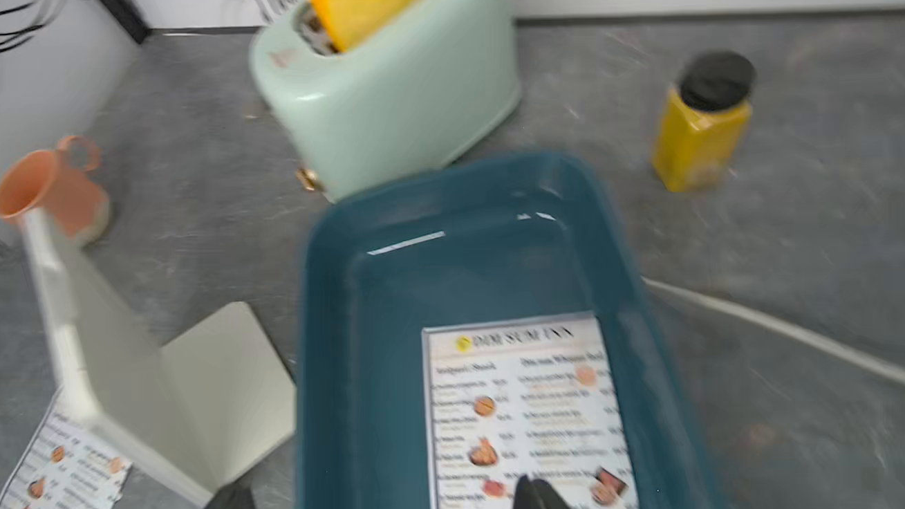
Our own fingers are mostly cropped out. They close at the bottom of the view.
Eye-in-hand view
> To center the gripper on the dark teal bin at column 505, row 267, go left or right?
right
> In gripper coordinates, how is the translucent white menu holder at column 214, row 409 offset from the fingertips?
16.2 cm left, 23.9 cm down and 25.9 cm forward
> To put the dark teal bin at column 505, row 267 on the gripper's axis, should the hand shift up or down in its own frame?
down
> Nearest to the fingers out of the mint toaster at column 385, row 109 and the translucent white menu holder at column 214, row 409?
mint toaster
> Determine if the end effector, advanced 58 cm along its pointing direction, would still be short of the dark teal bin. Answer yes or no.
no
